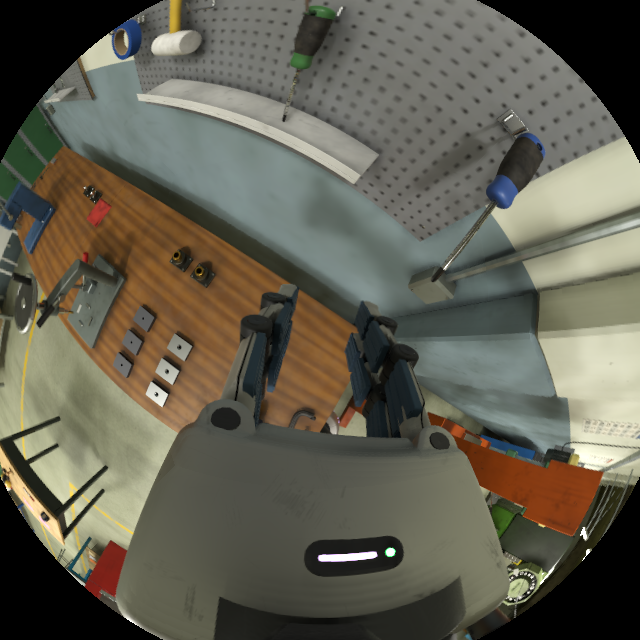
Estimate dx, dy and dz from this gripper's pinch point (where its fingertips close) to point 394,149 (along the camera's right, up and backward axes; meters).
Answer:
(0.115, 0.279, -0.101)

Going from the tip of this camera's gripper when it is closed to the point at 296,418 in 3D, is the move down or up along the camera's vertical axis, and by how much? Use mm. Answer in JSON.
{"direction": "down", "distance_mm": 339}

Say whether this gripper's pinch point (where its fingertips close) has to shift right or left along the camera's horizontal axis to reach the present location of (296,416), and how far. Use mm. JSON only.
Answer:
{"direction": "left", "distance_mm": 85}

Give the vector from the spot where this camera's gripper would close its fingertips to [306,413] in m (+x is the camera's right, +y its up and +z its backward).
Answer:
(-0.050, -0.321, -0.561)

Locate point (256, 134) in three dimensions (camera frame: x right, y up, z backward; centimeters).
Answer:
(-13.7, 39.9, -32.6)

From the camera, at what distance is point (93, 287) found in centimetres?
48.6

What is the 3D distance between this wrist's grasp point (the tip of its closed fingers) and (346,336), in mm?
656

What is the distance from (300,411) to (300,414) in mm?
11

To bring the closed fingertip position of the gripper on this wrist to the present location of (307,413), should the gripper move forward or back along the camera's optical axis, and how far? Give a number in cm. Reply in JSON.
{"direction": "forward", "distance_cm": 56.4}

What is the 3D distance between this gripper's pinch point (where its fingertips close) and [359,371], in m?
0.037

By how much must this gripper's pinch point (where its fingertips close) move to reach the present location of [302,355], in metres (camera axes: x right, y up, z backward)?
(-0.064, -0.115, -0.596)

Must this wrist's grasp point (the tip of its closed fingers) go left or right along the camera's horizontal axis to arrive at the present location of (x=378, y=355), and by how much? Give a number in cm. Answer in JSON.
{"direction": "right", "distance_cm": 2.8}

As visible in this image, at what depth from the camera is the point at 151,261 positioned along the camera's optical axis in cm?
61.0

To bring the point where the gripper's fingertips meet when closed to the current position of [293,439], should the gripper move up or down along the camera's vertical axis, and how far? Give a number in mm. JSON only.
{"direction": "down", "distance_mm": 21}

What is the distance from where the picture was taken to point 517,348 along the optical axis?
338 mm

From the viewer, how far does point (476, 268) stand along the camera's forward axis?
368mm

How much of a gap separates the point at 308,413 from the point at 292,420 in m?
0.063

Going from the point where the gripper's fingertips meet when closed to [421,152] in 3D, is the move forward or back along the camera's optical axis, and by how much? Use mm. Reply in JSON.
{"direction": "forward", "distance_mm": 81}

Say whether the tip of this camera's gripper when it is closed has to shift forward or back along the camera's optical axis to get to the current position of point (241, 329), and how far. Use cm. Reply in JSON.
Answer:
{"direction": "back", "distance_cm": 5.8}
